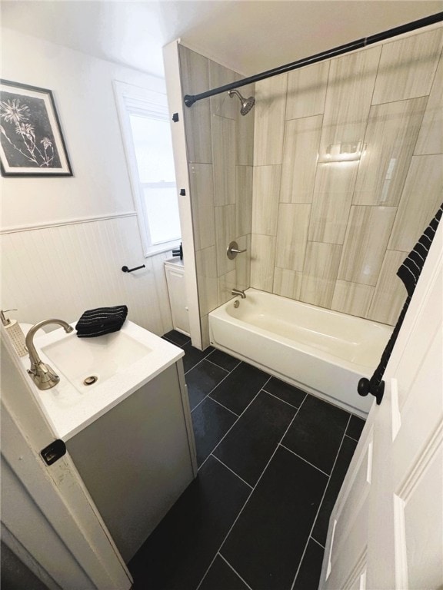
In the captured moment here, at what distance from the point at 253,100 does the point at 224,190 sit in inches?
25.9

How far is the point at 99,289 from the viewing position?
6.14 ft

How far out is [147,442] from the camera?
3.09 ft

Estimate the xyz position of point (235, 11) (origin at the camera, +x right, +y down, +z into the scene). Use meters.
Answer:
(0.07, -1.46, 1.17)

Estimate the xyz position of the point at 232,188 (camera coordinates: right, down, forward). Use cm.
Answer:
(10, -95, 204)

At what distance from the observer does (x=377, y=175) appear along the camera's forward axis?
1.66 metres

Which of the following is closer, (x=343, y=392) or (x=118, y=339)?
(x=118, y=339)

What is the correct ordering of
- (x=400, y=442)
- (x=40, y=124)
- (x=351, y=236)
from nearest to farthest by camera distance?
1. (x=400, y=442)
2. (x=40, y=124)
3. (x=351, y=236)

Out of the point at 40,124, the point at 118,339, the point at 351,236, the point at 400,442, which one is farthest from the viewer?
the point at 351,236

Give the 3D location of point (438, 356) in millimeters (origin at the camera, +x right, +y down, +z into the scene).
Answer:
(349, 98, 366)

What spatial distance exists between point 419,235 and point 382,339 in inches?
33.4

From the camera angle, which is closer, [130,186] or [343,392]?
[343,392]

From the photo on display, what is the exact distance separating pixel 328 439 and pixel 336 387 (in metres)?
0.33

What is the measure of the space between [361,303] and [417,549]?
1.98 meters

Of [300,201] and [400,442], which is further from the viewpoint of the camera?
[300,201]

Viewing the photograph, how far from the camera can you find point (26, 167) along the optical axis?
1.36m

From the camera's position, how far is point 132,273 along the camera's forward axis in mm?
2076

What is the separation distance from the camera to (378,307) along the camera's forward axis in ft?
6.34

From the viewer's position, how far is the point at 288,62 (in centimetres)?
171

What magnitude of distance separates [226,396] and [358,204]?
6.00 feet

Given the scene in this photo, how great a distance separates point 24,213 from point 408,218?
8.43ft

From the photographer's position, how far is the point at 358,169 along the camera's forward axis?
1716mm

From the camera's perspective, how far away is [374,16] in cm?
125
